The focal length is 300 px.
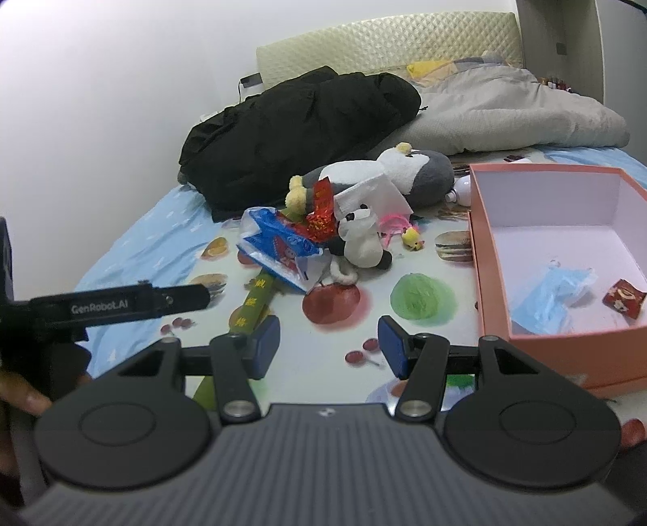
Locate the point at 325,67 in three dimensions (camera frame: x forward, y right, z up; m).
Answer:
(0.919, -0.015, 0.643)

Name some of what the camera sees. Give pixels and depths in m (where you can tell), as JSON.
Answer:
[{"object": "small panda plush", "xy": [362, 239], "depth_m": 0.431}, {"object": "grey duvet", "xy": [506, 113], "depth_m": 0.628}, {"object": "white tissue", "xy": [372, 194], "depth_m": 0.488}, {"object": "orange box", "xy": [481, 251]}, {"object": "grey-and-white penguin plush", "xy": [404, 170], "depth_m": 0.511}, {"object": "crumpled blue face mask", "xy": [550, 300], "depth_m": 0.297}]

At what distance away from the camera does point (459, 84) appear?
110.6cm

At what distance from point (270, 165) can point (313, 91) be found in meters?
0.250

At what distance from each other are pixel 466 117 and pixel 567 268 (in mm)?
465

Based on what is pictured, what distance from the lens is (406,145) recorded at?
1.761 ft

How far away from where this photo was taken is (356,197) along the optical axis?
0.486 m

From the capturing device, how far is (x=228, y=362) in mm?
75

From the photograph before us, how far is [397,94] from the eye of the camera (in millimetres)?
625

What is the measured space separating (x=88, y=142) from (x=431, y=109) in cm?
149.0

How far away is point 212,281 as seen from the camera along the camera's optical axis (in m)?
0.530

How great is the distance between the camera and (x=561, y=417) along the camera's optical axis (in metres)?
0.042

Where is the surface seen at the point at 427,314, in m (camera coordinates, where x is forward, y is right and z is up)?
(0.364, 0.125, -0.082)

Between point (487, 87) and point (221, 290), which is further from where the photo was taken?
point (487, 87)

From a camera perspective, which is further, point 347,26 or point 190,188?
point 347,26

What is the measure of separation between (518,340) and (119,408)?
22.0 centimetres

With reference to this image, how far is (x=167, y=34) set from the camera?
4.654 feet

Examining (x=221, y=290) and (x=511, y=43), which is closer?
(x=221, y=290)
